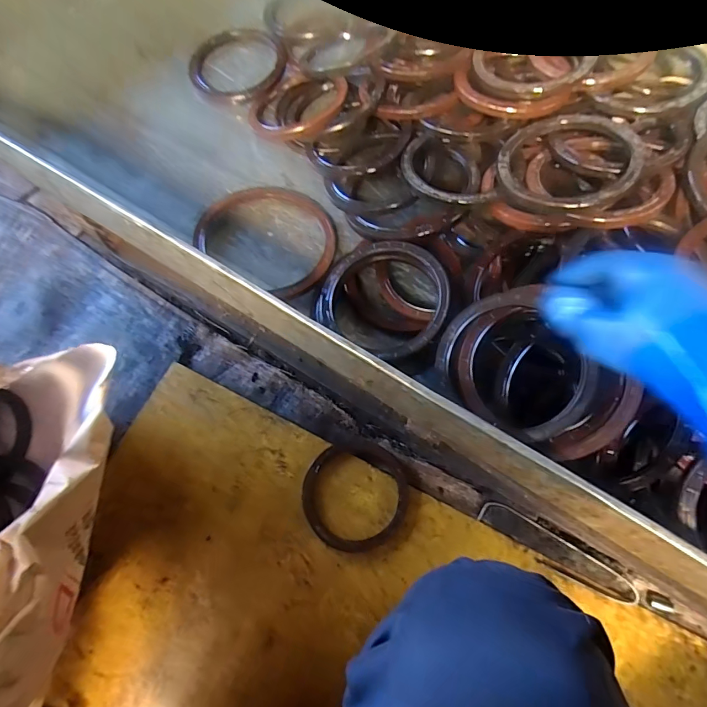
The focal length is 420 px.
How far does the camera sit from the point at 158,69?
67.7 centimetres

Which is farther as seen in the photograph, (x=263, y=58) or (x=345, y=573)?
(x=263, y=58)

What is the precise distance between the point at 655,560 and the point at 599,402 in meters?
0.187

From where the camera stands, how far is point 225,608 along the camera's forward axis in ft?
1.803

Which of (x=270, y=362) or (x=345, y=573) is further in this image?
(x=270, y=362)

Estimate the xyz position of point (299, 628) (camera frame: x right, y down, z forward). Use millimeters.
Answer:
(-69, 350, 540)

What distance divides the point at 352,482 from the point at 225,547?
0.192 m

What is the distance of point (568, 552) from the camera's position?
1.858ft

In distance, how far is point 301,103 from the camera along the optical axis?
0.657 metres

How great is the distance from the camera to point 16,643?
1.157ft

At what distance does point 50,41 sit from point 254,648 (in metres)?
0.907

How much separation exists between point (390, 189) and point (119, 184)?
374 millimetres

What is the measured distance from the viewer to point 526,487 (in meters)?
0.476

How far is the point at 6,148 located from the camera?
19.49 inches

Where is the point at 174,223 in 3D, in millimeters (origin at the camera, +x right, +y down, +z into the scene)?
(-236, -170, 558)

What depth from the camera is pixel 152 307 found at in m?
0.685

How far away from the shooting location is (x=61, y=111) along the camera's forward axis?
61.5 cm

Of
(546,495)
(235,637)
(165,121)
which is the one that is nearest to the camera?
(546,495)

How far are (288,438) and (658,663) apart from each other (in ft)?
1.806

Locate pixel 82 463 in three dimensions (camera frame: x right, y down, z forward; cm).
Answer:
(-27.3, 11.0, 42.7)

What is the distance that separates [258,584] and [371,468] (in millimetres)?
211

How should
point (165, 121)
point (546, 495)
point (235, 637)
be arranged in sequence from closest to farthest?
point (546, 495), point (235, 637), point (165, 121)

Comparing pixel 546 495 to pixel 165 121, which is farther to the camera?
pixel 165 121
